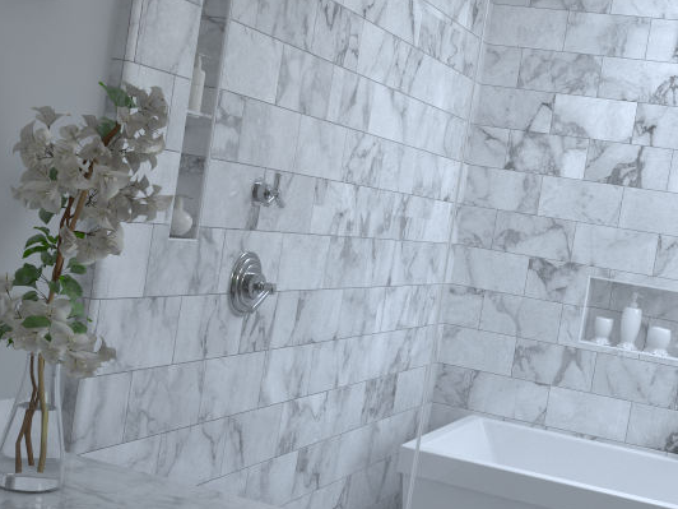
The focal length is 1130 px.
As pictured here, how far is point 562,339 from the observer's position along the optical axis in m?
6.04

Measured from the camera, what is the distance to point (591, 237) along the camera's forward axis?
6239mm

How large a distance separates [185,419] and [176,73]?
175 centimetres

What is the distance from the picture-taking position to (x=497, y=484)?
5099 mm

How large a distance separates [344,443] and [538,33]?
294 centimetres

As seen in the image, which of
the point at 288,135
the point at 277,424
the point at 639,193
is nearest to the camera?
the point at 277,424

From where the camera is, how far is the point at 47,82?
215 centimetres

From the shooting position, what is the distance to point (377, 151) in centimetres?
607

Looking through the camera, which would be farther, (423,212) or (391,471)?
(423,212)

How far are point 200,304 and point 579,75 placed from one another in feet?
9.42

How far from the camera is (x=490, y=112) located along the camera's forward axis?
22.3ft

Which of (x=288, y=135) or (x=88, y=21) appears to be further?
(x=288, y=135)

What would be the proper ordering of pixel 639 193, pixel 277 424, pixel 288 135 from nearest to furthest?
1. pixel 277 424
2. pixel 288 135
3. pixel 639 193

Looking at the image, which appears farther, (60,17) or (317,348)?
(317,348)

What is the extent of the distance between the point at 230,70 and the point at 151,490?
3.90 m

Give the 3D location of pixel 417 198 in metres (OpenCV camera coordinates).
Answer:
(0.44, -0.31, 6.24)

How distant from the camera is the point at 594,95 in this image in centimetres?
662

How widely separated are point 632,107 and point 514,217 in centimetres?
96

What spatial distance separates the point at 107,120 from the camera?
188 cm

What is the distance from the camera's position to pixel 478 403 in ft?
19.9

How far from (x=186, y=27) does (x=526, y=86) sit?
85.4 inches

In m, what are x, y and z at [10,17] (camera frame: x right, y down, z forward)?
(-0.58, -0.42, 2.03)

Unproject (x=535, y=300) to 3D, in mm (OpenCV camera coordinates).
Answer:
(1089, 254, 6193)
